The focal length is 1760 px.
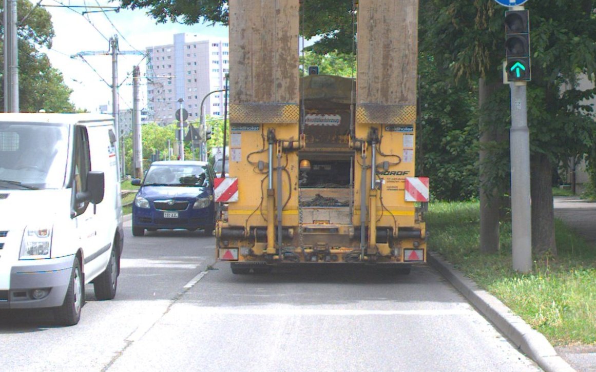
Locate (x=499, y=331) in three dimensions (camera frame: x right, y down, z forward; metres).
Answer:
(1.79, 1.29, 15.59)

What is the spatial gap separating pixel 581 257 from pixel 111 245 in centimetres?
769

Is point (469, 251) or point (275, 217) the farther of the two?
point (469, 251)

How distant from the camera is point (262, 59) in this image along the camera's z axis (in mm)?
20349

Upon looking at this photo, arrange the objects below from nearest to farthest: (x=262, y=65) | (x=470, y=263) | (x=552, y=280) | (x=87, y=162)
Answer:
(x=87, y=162)
(x=552, y=280)
(x=262, y=65)
(x=470, y=263)

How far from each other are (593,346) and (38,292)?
5265mm

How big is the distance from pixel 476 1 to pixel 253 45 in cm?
305

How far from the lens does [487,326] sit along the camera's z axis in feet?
53.0

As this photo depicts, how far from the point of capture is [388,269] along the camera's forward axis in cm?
2204

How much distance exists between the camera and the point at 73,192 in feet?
52.5

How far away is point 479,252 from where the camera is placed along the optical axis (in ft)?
80.5

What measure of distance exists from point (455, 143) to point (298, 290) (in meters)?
30.5

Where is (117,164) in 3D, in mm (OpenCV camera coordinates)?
(-1844, -221, 17991)

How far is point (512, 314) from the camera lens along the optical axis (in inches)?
630

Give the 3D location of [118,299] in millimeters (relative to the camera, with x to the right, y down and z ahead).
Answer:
(-1921, 1209, 18897)

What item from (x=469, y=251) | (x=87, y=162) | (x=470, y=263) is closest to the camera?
(x=87, y=162)

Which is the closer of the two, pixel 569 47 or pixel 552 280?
pixel 552 280

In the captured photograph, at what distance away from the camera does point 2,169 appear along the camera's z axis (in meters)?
17.4

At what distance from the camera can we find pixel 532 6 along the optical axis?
20.0m

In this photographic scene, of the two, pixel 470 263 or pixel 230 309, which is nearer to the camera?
pixel 230 309

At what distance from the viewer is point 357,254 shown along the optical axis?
812 inches

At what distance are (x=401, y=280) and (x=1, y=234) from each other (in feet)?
24.5

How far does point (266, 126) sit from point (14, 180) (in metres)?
4.95
